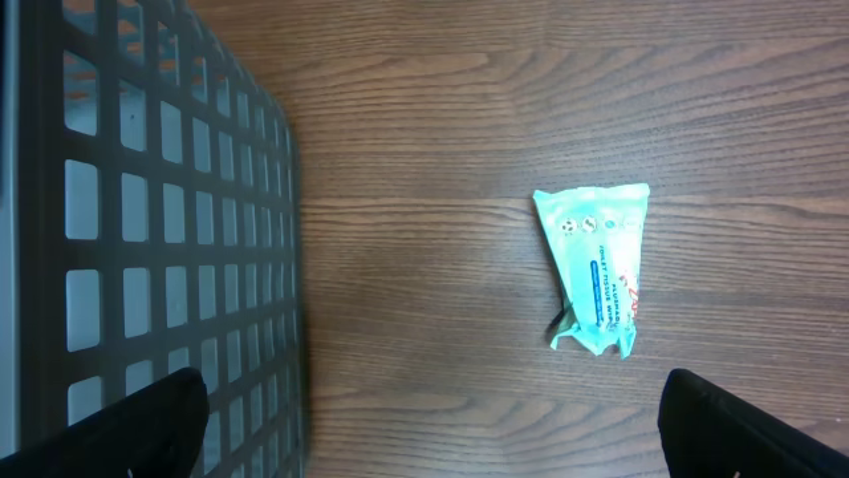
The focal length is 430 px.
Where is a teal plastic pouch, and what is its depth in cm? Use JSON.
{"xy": [590, 217], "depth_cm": 32.6}
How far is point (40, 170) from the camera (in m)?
0.127
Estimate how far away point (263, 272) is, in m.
0.285
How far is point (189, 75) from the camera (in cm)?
21.0
